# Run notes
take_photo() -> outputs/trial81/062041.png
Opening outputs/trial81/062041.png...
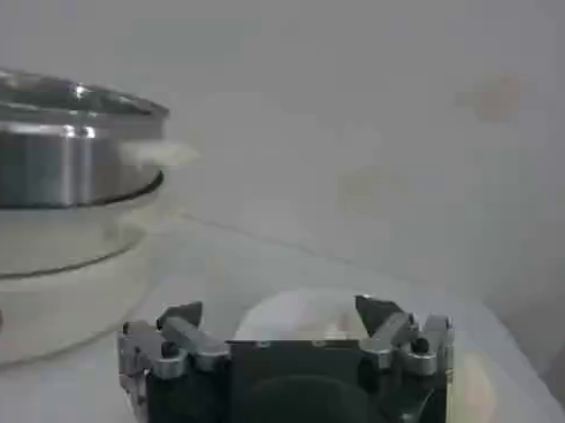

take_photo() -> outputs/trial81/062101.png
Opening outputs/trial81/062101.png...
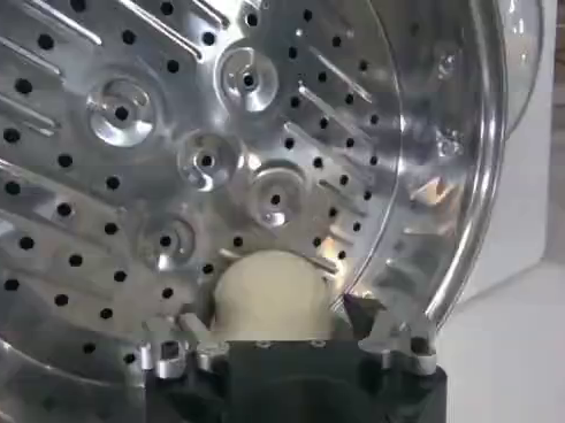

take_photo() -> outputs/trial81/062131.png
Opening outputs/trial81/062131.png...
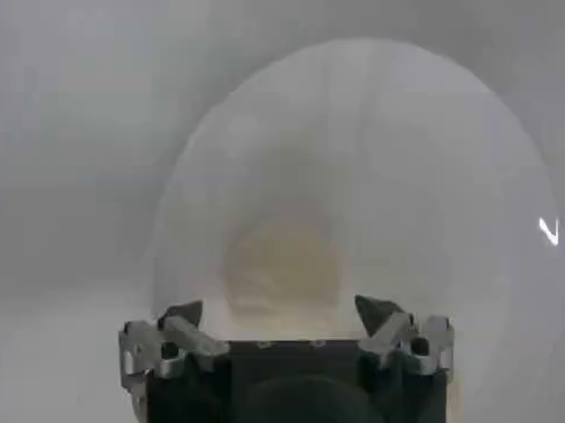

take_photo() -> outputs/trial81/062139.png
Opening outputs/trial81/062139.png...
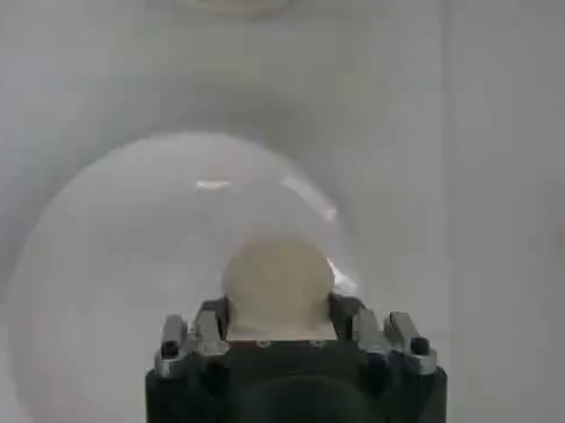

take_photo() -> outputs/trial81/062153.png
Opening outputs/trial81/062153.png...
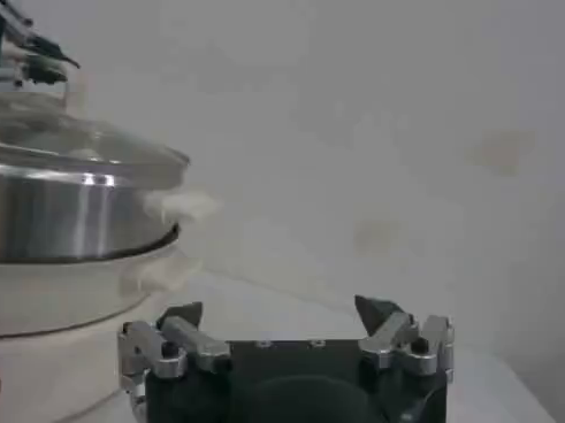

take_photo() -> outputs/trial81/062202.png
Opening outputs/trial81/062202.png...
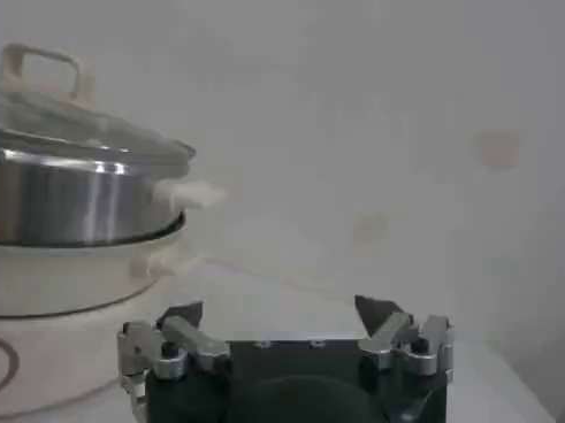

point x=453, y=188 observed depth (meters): 0.63
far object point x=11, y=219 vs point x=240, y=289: point x=240, y=289
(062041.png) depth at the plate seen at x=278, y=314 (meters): 0.43
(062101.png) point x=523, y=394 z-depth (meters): 0.43
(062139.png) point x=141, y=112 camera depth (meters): 0.30
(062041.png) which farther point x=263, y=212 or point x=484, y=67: point x=263, y=212
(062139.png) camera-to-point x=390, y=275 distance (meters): 0.37
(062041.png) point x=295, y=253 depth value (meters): 0.68
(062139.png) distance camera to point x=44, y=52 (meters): 0.28
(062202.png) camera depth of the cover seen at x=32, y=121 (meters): 0.26
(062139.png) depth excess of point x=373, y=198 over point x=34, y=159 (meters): 0.09
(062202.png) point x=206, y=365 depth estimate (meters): 0.12
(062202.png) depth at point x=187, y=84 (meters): 0.67
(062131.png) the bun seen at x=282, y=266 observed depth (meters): 0.25
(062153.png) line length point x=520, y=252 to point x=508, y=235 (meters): 0.03
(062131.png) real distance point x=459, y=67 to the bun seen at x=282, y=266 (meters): 0.20
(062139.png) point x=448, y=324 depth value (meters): 0.38
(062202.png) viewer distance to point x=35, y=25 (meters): 0.67
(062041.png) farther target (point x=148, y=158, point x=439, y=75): point x=439, y=75
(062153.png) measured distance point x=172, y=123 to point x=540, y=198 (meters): 0.62
